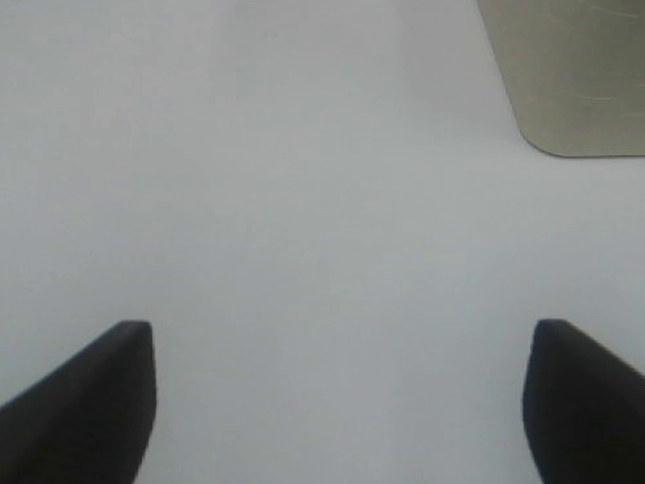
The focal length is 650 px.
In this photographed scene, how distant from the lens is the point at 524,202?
1.419 ft

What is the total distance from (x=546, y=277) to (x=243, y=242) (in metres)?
0.19

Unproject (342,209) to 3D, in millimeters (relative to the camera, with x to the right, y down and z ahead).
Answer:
(13, -22, 428)

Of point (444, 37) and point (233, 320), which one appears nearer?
point (233, 320)

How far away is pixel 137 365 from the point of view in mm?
111

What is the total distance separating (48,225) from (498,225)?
287mm

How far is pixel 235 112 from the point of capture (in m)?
0.48

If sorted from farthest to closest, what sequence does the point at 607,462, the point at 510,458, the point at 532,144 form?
the point at 532,144, the point at 510,458, the point at 607,462

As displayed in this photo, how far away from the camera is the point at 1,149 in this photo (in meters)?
0.46

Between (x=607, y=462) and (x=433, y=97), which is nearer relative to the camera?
(x=607, y=462)

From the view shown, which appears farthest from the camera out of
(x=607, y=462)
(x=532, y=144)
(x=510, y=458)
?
(x=532, y=144)

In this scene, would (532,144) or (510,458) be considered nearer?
(510,458)

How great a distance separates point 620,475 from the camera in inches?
3.48

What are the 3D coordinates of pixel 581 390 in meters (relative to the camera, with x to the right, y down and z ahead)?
(0.039, 0.022, 0.098)

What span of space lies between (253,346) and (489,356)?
0.13 metres

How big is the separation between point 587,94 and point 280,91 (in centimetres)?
22.1

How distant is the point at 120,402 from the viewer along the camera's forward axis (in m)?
0.10

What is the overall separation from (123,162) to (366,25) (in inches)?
9.46

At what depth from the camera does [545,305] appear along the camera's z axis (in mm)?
386

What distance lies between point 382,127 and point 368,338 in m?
0.17

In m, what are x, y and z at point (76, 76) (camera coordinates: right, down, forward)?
(-0.191, -0.129, 0.508)

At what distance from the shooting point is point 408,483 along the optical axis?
1.077 feet

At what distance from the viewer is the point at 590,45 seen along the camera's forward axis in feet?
1.25
